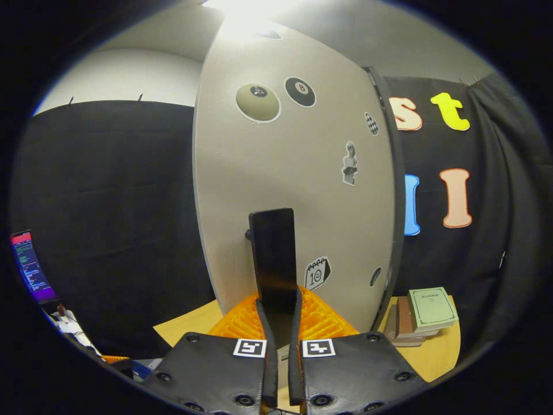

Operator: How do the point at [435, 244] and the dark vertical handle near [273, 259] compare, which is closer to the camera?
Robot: The dark vertical handle near [273, 259]
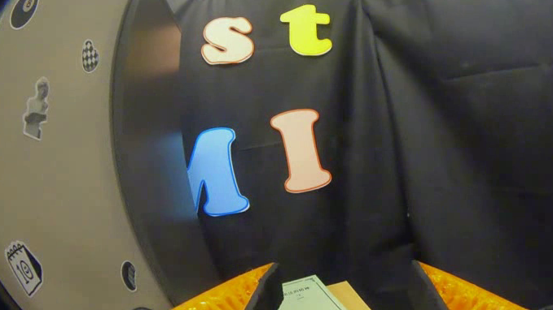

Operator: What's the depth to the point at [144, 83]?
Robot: 41.7 centimeters
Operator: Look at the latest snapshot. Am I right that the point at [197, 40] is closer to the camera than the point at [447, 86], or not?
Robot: No
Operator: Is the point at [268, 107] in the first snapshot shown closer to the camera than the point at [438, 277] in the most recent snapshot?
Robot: No
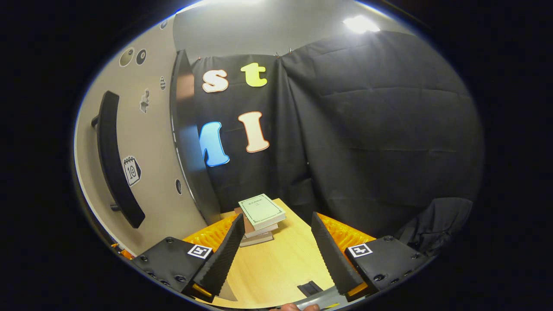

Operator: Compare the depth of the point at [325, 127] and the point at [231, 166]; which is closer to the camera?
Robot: The point at [325, 127]
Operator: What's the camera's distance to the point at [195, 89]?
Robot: 69.3 centimeters
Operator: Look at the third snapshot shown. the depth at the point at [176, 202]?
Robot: 24.6 centimeters
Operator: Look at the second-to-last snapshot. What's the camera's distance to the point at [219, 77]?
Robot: 85.9 centimeters
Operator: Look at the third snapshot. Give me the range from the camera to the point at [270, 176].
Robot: 100.7 centimeters
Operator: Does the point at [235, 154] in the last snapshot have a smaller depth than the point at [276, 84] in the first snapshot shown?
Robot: No
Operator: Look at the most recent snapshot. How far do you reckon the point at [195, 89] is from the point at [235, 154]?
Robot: 58.6 centimeters
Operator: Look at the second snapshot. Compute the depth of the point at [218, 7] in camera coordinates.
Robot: 86.8 centimeters
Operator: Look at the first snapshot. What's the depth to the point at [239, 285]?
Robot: 12.0 centimeters
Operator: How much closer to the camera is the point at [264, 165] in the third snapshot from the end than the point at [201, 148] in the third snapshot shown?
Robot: 62.2 centimeters
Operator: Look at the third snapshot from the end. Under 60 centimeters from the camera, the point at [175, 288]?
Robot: No
